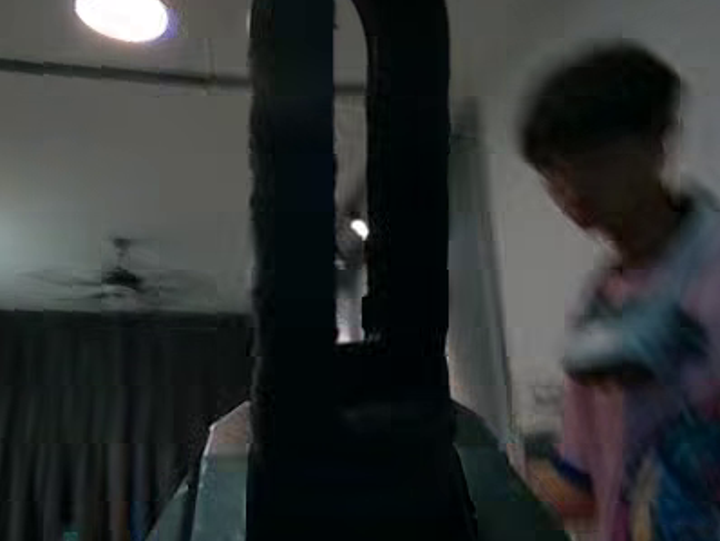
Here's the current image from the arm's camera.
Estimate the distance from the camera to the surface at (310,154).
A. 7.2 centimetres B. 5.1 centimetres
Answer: A.
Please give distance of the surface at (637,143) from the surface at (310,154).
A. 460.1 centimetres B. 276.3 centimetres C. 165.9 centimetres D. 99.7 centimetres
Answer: D.
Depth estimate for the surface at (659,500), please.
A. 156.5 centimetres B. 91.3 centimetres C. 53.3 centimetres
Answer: B.
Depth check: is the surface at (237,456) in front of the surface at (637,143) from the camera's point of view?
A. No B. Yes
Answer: B.
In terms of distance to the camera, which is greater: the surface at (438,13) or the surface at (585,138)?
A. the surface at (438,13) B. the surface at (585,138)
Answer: B.
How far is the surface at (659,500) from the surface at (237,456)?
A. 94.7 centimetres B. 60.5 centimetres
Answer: A.
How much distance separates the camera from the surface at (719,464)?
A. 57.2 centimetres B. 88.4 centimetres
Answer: B.
